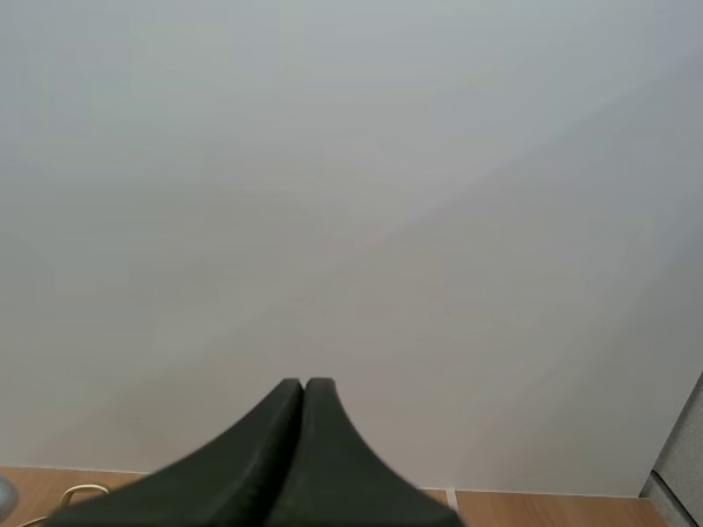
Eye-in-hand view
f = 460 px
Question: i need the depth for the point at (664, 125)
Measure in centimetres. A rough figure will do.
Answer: 39 centimetres

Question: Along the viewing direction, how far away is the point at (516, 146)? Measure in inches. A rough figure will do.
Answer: 16 inches

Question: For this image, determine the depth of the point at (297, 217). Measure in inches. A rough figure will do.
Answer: 17 inches

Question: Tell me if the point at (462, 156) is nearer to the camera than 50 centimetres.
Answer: Yes

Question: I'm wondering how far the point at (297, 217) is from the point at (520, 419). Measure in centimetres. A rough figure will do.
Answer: 36 centimetres

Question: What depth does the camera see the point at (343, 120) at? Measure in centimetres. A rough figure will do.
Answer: 39 centimetres

